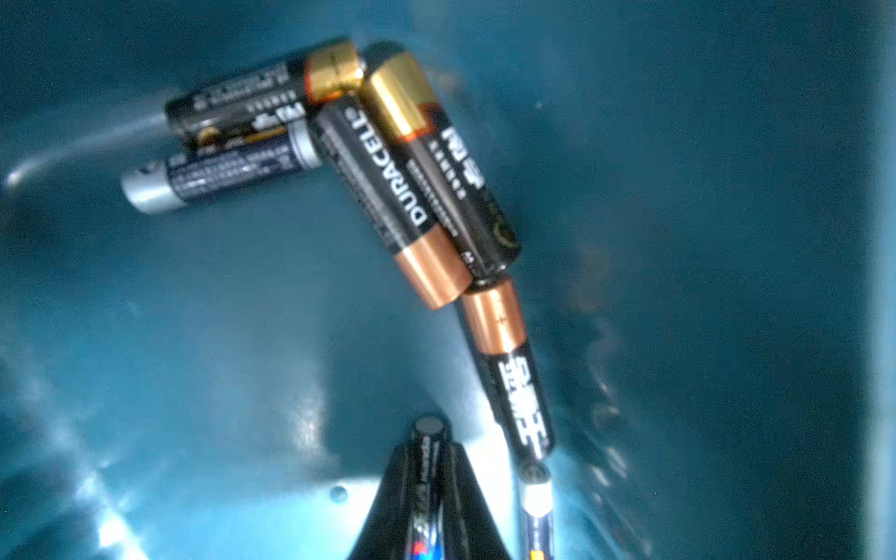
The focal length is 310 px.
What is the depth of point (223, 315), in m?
0.083
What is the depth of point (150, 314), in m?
0.082
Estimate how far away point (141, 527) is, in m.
0.094
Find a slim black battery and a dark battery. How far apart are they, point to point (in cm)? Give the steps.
Slim black battery: pixel (166, 185), depth ~ 7.2 cm
Dark battery: pixel (387, 193), depth ~ 6.9 cm
Gap in the image plane ~ 5.1 cm
Depth gap = 7.2 - 6.9 = 0.3 cm
Total distance = sqrt(gap in the image plane**2 + depth gap**2) = sqrt(5.1**2 + 0.3**2) = 5.1 cm
